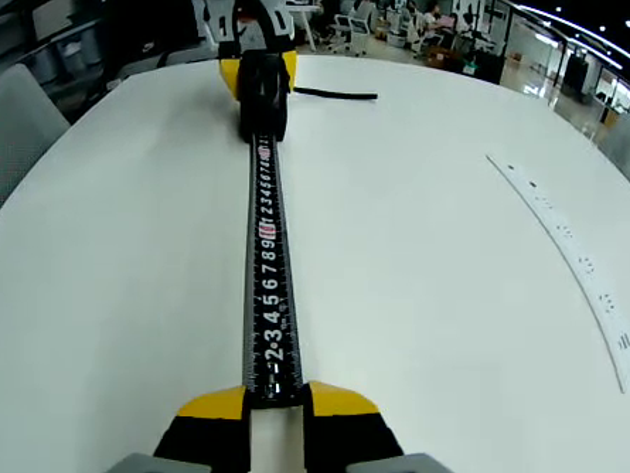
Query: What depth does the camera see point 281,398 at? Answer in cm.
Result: Roughly 11.1 cm.
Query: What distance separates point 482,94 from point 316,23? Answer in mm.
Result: About 4255 mm.
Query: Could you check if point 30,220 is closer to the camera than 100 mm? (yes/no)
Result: no
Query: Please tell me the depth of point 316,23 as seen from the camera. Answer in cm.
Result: Around 366.7 cm.
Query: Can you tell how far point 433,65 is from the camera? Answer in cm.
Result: I'd estimate 366.8 cm.
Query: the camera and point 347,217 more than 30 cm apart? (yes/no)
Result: no
